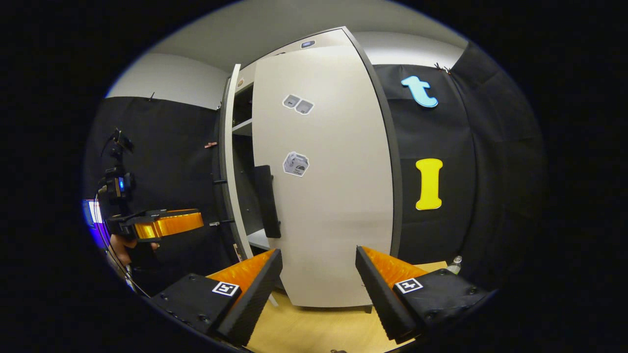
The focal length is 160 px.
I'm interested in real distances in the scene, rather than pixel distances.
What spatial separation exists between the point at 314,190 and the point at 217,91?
2.021 metres

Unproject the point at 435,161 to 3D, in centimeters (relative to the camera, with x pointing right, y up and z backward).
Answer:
(60.5, 11.3, -61.0)

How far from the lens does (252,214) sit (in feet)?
1.868

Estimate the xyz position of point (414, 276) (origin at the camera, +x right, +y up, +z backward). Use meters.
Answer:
(0.067, -0.074, -0.070)

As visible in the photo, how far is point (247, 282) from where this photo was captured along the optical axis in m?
0.077

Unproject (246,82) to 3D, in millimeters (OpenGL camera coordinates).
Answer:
(-259, 417, -430)

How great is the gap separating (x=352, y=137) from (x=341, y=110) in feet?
0.216

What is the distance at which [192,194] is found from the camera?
0.749 metres

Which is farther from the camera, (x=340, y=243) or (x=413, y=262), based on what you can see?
(x=413, y=262)

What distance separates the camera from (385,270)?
0.090 meters

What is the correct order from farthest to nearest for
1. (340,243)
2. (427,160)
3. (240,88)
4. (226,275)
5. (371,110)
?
(427,160)
(240,88)
(340,243)
(371,110)
(226,275)

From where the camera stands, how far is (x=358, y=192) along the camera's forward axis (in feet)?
0.921

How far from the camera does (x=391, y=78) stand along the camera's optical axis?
654 mm

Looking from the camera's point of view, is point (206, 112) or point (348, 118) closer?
point (348, 118)

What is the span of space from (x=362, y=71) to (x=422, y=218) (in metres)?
0.795

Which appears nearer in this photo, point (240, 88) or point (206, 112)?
point (240, 88)

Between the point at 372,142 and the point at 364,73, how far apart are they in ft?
0.592

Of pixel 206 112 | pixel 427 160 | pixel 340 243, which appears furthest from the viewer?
pixel 206 112

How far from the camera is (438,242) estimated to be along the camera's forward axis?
609mm

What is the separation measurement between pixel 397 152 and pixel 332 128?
13.0 cm

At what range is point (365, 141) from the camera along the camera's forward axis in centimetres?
26.5

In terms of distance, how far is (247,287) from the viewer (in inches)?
2.78

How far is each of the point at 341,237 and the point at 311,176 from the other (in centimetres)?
15.5
